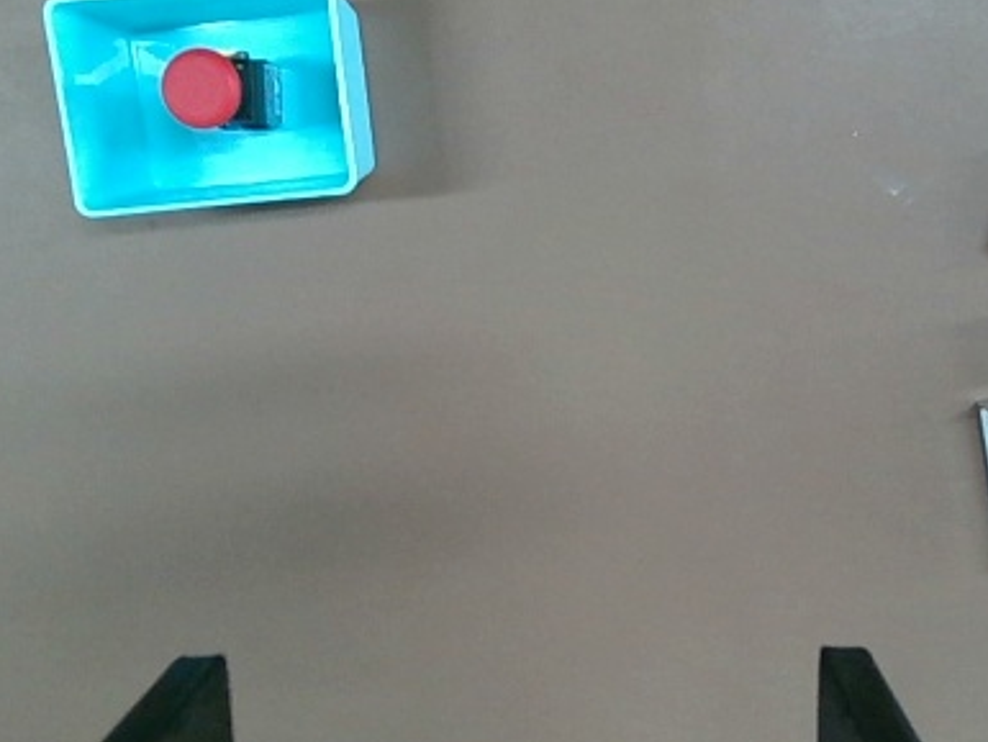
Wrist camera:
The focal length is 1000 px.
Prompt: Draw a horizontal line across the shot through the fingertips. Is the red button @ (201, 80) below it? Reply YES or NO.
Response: NO

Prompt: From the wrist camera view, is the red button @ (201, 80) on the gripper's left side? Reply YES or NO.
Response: YES

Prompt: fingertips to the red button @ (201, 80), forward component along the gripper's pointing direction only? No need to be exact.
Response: About 0.33 m

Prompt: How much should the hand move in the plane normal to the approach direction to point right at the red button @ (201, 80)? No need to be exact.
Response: Left by 0.18 m, up by 0.14 m

